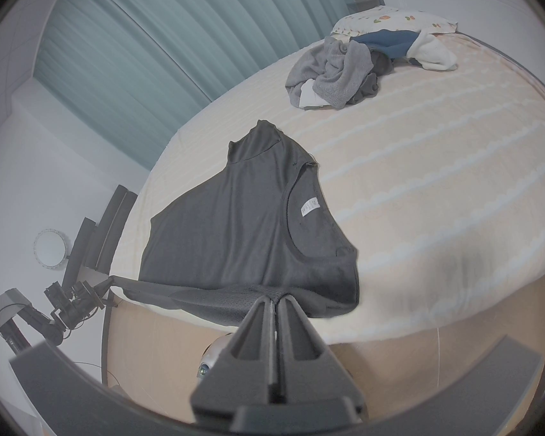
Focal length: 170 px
Depth-wise, which is further back, the spot at <241, 153> or the spot at <407, 148>?
Answer:
It would be the spot at <241, 153>.
Depth ordering question: the spot at <153, 94> in front of the spot at <357, 102> relative to the camera? Return a boolean.
Answer:
false
Tell me the distance from the camera to the spot at <129, 173>.
Answer:
I'd estimate 191.1cm.
Give the depth of the spot at <287, 144> relative to the camera.
Answer:
Depth: 32.8cm.
What's the distance to the spot at <189, 118> from the camera position?
Answer:
Close to 153.1cm.
In three-dimensional space, how far apart are the spot at <407, 148> and the spot at <189, 118>?
Answer:
Straight line: 200.0cm.
